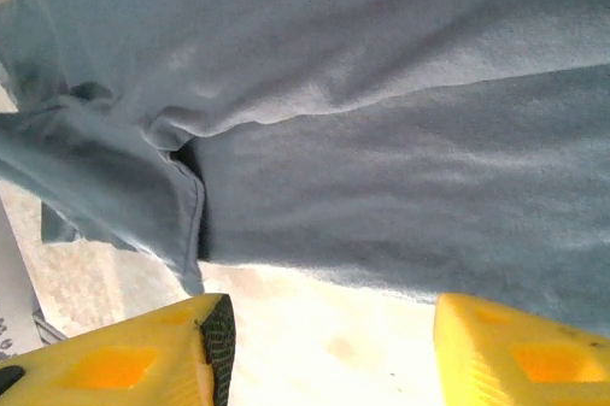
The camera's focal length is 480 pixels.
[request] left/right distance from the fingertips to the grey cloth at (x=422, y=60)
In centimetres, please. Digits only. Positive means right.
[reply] +3.5
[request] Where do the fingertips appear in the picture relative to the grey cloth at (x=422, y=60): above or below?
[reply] below
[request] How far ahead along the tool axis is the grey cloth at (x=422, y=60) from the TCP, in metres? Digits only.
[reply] 0.108
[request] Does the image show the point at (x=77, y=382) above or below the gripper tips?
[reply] below
